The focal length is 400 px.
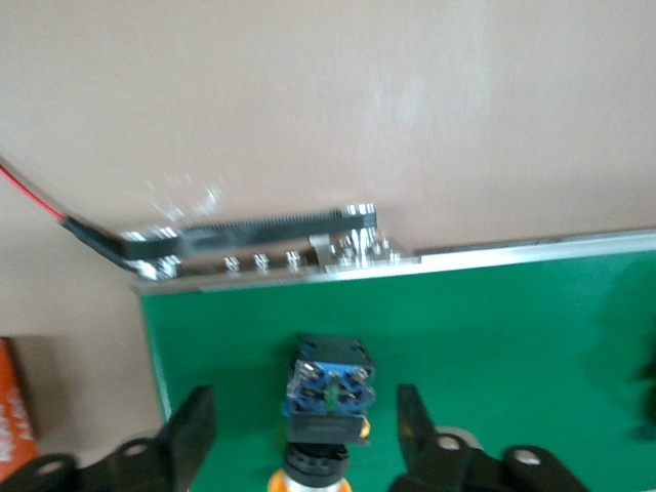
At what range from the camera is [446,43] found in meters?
0.234

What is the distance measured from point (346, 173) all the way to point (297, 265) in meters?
0.080

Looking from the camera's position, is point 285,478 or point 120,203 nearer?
point 285,478

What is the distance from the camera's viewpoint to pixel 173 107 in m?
0.224

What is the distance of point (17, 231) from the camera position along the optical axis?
22.9cm

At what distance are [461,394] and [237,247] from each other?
0.137 m

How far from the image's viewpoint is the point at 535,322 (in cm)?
20.2

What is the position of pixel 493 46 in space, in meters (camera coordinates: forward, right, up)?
(0.237, 0.098, 0.123)

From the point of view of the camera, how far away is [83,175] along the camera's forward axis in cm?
22.7

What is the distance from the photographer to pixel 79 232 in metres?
0.228

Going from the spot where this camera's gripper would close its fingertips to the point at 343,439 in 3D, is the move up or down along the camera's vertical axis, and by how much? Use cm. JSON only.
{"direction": "down", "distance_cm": 2.0}

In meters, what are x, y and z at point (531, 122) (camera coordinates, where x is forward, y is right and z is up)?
(0.250, 0.127, 0.081)

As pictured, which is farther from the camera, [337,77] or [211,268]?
[337,77]

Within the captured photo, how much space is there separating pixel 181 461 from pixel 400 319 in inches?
4.41

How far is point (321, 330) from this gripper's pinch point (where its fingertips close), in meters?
0.036

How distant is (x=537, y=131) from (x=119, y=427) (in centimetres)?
33.7

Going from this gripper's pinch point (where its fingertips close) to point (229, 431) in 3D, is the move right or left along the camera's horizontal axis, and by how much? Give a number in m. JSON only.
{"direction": "left", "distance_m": 0.041}

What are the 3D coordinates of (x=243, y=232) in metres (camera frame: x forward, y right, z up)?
(0.189, -0.042, 0.009)

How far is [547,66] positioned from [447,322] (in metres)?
0.175

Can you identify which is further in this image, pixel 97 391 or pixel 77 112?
pixel 97 391

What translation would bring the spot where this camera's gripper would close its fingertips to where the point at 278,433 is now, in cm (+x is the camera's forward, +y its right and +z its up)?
(3.6, -1.6, -3.0)

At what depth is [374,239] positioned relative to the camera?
0.219 meters

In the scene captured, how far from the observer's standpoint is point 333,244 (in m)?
0.209

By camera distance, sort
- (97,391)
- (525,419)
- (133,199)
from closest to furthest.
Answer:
(525,419), (133,199), (97,391)

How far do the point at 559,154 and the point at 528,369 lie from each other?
142mm

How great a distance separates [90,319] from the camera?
246 millimetres

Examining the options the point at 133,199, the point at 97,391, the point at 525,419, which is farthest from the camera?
the point at 97,391
